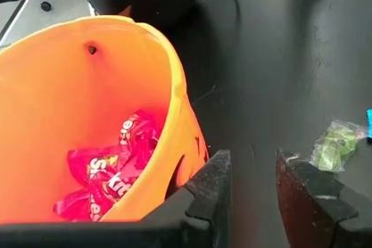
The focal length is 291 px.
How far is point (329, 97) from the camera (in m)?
0.29
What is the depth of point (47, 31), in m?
0.22
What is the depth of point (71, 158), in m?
0.28
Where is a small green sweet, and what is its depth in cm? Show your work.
Location: (336, 146)
Edge pixels: (322, 135), (351, 154)
Size in pixels = sqrt((351 - 322)^2 + (154 - 135)^2) = 35 px
Real size: about 2.9 cm
Distance = focal length * real size / size in pixels = 291 * 2.9 / 35 = 24.1 cm
